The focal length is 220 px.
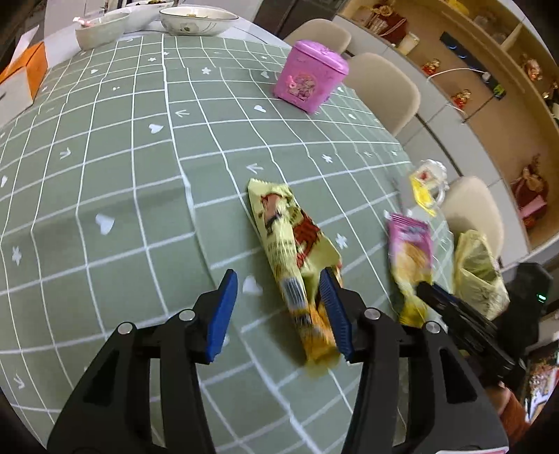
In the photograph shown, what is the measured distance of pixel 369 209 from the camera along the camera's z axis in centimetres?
23.9

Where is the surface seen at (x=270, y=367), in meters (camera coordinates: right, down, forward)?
(-0.005, 0.100, 0.124)

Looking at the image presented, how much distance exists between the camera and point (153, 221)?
0.445 ft

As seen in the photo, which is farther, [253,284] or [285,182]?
[285,182]

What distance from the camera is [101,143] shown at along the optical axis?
0.138 m

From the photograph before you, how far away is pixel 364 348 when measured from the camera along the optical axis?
0.062 metres

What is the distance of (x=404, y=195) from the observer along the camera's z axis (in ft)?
0.927

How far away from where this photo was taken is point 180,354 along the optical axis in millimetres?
54

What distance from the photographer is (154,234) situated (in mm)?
133

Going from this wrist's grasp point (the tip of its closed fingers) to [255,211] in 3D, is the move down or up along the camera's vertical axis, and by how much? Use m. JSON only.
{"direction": "up", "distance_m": 0.043}

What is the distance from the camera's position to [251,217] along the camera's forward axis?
172 millimetres

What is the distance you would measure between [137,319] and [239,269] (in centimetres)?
8.2

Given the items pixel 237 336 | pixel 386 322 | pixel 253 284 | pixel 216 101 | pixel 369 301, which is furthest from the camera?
pixel 216 101

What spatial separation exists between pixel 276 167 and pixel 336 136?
0.442ft

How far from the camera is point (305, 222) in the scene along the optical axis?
0.173 meters

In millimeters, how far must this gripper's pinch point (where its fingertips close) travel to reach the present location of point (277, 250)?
19

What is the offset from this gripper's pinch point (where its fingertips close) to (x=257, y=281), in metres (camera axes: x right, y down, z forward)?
(-0.015, 0.008, 0.020)

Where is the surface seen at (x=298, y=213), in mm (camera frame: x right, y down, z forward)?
(17, -8, 176)

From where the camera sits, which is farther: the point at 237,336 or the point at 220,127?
the point at 220,127

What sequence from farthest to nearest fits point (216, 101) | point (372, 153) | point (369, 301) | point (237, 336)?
point (372, 153)
point (216, 101)
point (369, 301)
point (237, 336)

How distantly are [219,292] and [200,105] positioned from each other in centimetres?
20.9

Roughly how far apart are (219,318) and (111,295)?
0.088 m

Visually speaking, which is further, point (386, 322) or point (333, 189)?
point (333, 189)

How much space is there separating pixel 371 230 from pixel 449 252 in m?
0.232

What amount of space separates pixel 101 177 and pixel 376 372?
8.15 inches

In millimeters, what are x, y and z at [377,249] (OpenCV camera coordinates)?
(110, 30, 216)

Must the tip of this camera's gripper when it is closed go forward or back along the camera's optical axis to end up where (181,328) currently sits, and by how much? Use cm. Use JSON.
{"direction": "back", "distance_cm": 6.4}
